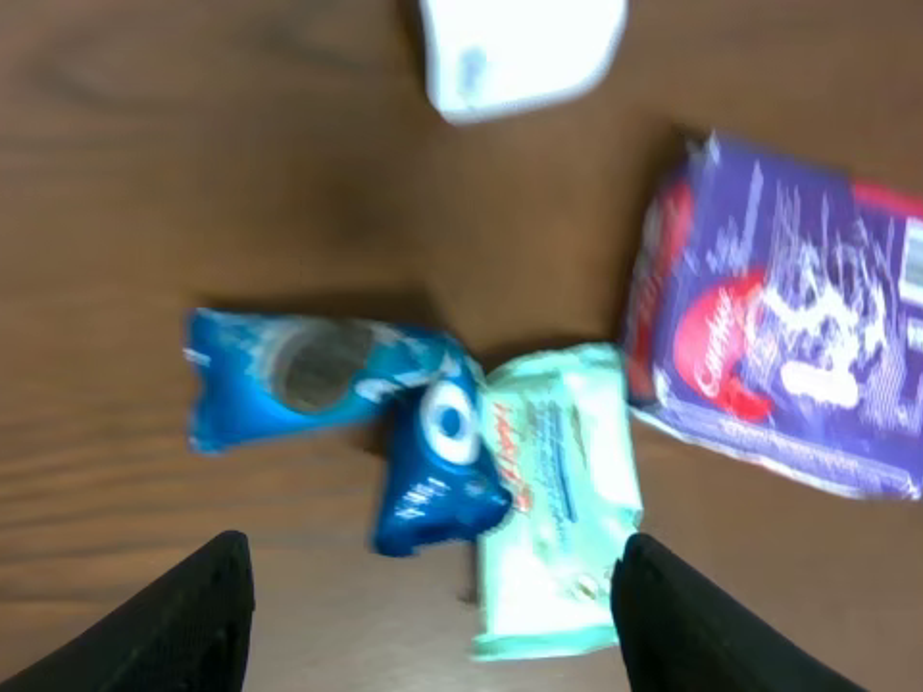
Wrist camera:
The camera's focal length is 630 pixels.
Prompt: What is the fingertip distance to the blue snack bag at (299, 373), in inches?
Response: ~6.7 inches

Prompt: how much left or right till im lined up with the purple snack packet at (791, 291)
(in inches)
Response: right by 5.7 inches

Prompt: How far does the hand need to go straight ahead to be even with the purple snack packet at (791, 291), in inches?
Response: ~6.3 inches

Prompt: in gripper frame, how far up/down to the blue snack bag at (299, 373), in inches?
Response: down by 2.0 inches

